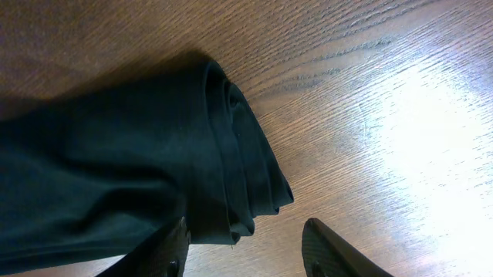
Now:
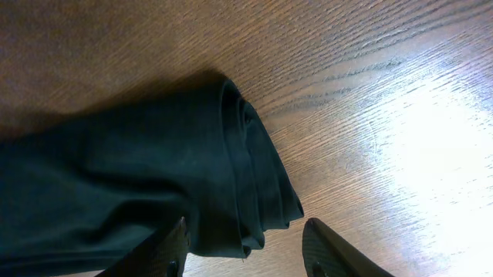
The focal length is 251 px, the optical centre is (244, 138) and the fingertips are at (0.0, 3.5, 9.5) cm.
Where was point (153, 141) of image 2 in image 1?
[136, 127]
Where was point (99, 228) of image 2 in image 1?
[83, 218]
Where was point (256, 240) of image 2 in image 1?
[245, 226]
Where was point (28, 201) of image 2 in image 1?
[6, 192]
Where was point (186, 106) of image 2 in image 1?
[169, 88]
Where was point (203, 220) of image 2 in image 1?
[190, 207]
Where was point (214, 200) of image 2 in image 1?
[202, 187]
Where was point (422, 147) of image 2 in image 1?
[412, 130]
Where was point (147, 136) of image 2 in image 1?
[130, 122]
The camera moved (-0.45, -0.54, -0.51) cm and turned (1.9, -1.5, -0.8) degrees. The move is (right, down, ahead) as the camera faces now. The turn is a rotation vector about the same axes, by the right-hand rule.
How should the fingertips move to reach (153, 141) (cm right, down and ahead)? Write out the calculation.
In image 1: (136, 127)
Lens distortion: small
Without the rotation = (136, 127) rotated by (-1.9, 1.5, 0.8) degrees = (144, 134)
Disparity in x = 144 − 153 = -9 px, too small to triangulate
Depth by eye ≈ 17.0 cm
Right of the camera = (x − centre x) × depth ÷ focal length = (153 − 244) × 17.0 ÷ 251 = -6.2 cm
Down from the camera = (y − centre y) × depth ÷ focal length = (141 − 138) × 17.0 ÷ 251 = 0.2 cm
Offset = (right, down, depth) − fingertips = (-6.2, 0.2, 17.0) − (0.0, 3.5, 9.5) = (-6.2, -3.3, 7.5) cm
Is that point where the fingertips would close? no
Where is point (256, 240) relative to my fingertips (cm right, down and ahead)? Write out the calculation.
In image 1: (245, 226)
Lens distortion: small
Without the rotation = (245, 226) rotated by (-1.9, 1.5, 0.8) degrees = (250, 236)
Disparity in x = 250 − 256 = -6 px, too small to triangulate
Depth by eye ≈ 20.8 cm
Right of the camera = (x − centre x) × depth ÷ focal length = (256 − 244) × 20.8 ÷ 251 = 1.0 cm
Down from the camera = (y − centre y) × depth ÷ focal length = (240 − 138) × 20.8 ÷ 251 = 8.5 cm
Offset = (right, down, depth) − fingertips = (1.0, 8.5, 20.8) − (0.0, 3.5, 9.5) = (1.0, 5.0, 11.3) cm
Is that point where the fingertips would close? no
